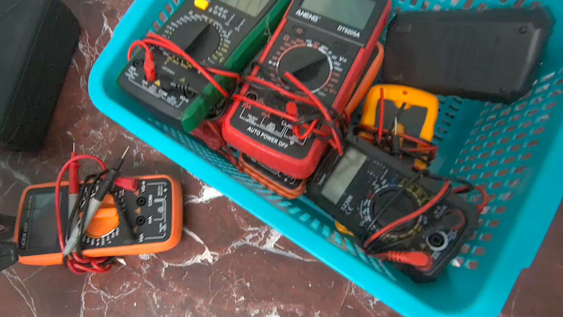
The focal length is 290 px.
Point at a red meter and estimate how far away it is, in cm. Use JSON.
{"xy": [323, 43], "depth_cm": 26.0}
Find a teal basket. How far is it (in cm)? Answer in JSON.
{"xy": [513, 148], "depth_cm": 22.6}
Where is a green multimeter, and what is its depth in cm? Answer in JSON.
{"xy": [228, 17], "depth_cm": 26.5}
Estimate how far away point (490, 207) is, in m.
0.214
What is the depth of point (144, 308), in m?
0.316
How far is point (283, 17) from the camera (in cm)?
27.3
